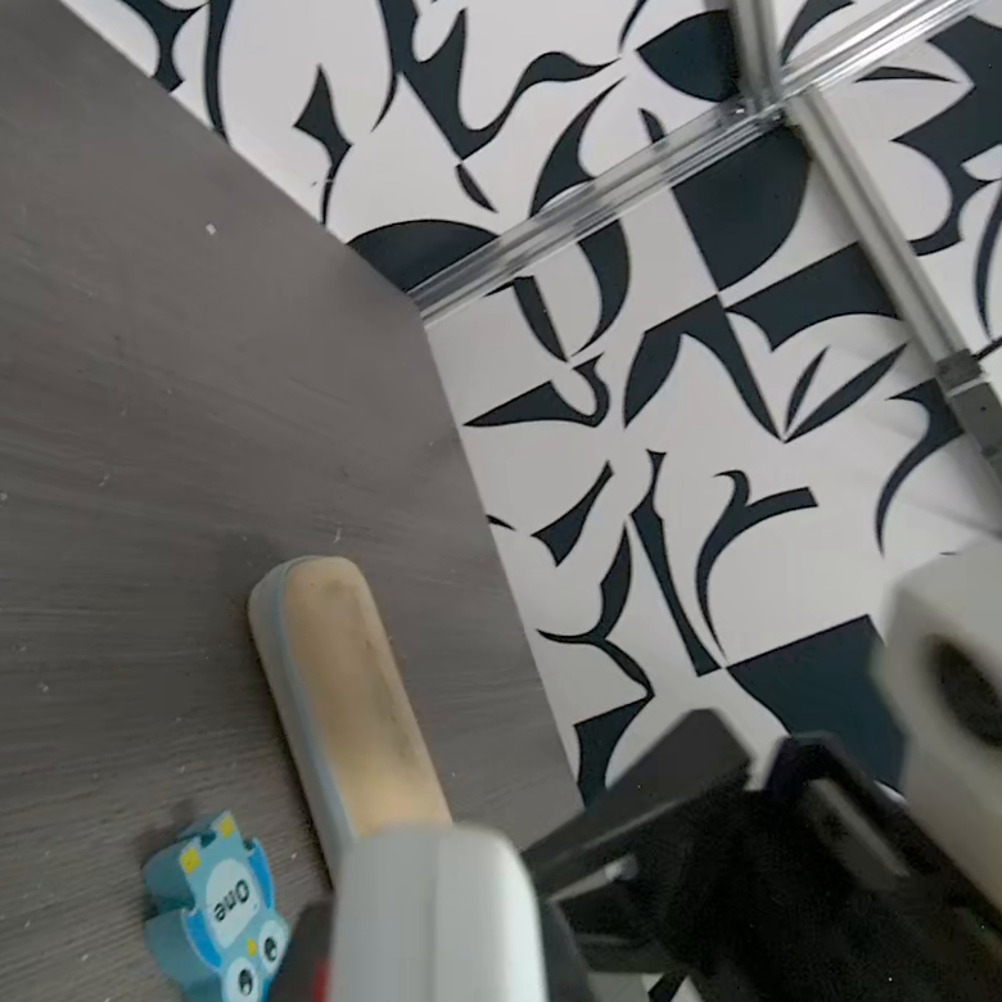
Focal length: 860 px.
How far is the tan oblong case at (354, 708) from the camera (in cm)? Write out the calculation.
Real span ≈ 6.6 cm
Edge pixels: (285, 733), (406, 690)
Span in pixels = sqrt((406 - 285)^2 + (733 - 690)^2) = 128 px
Distance from the camera = focal length * real span / span in pixels = 860 * 6.6 / 128 = 44.3 cm
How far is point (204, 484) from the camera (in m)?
0.45
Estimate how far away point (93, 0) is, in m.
0.57
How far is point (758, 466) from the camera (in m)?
0.84
